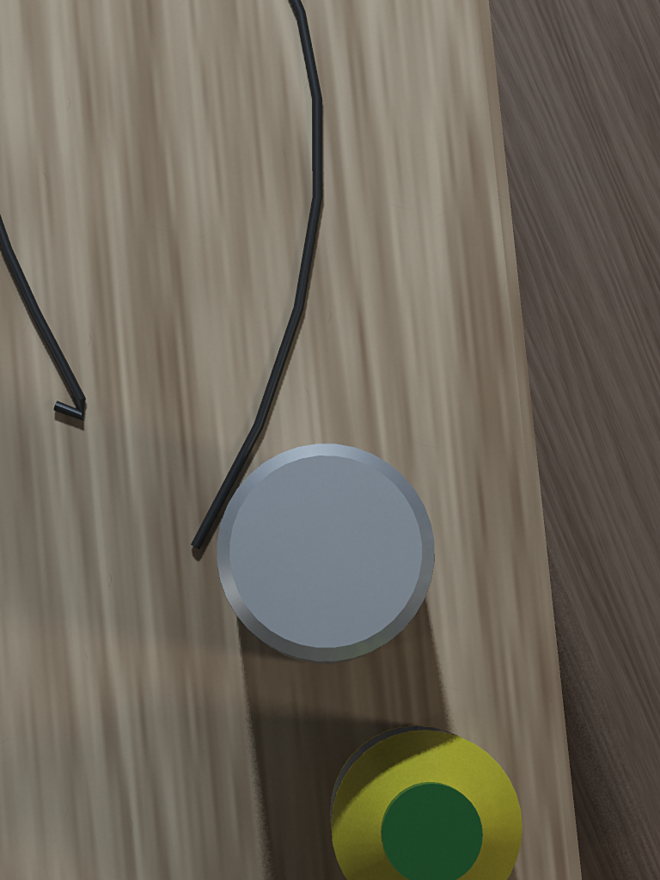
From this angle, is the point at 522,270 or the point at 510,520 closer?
the point at 510,520

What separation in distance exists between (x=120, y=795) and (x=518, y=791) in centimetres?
13.9

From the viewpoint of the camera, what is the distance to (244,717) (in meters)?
0.81

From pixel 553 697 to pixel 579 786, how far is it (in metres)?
0.63

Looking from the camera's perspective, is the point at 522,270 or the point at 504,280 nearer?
the point at 504,280

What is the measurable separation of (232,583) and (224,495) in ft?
0.41

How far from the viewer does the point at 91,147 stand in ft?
2.74

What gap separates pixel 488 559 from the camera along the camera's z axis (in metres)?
0.82

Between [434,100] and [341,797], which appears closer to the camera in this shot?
[341,797]

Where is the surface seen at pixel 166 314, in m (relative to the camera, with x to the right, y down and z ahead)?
(-0.058, -0.045, 0.829)

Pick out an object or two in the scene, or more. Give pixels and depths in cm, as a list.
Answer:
- bottle (424, 809): 69.1 cm

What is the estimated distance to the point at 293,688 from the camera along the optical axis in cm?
81.6

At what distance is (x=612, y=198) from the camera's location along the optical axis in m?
1.46

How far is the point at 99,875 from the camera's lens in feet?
2.65

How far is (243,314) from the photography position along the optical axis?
82.9cm

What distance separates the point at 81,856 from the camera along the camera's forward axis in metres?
0.81

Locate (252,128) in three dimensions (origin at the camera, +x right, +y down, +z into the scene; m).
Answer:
(-0.028, -0.112, 0.836)

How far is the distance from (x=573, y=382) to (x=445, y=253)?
0.63m
